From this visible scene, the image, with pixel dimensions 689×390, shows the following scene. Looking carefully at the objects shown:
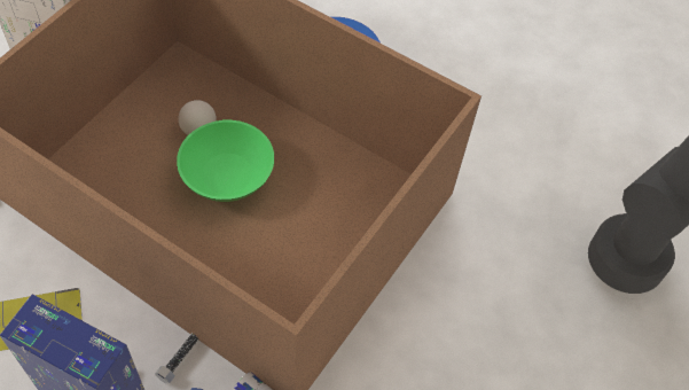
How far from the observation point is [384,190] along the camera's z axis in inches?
36.88

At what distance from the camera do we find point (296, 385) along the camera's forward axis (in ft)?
2.475

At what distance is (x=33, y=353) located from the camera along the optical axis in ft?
2.087

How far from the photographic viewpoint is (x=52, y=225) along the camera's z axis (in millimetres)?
854

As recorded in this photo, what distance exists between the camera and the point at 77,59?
0.888 meters

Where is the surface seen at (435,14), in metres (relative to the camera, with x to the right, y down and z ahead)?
(0.117, -0.234, 1.094)

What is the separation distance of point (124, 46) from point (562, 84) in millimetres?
527

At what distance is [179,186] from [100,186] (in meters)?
0.087

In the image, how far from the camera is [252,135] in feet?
3.078

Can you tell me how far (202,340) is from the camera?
0.823 m

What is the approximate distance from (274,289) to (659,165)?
0.389 m

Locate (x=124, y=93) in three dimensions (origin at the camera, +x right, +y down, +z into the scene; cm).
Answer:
(-26.3, -12.1, 99.2)

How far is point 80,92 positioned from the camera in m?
0.923

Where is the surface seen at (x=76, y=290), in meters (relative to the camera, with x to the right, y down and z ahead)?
(-0.275, 0.098, 0.852)

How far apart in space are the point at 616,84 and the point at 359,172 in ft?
1.141

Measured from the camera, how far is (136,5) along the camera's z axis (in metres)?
0.931

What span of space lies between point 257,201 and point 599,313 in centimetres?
37.6

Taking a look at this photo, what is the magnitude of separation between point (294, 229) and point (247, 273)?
0.072m
